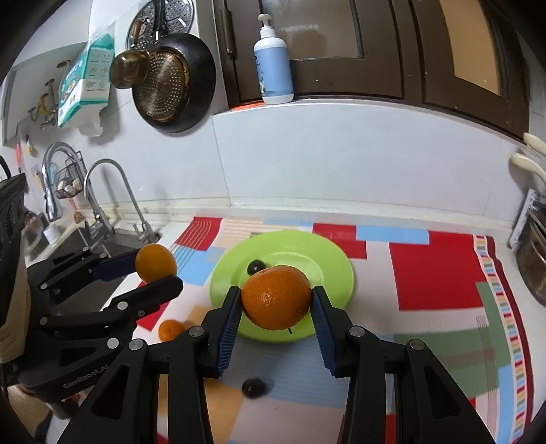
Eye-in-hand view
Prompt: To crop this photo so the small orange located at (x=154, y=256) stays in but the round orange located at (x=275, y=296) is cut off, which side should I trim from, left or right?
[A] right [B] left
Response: A

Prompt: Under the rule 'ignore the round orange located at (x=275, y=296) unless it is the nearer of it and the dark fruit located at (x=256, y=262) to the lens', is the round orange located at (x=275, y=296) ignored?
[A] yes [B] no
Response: B

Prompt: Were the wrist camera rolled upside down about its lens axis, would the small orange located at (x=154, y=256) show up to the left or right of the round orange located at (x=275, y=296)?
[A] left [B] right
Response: B

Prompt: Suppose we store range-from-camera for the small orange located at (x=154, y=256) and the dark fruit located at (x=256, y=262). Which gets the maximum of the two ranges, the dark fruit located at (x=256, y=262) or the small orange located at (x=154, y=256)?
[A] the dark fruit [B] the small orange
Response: A

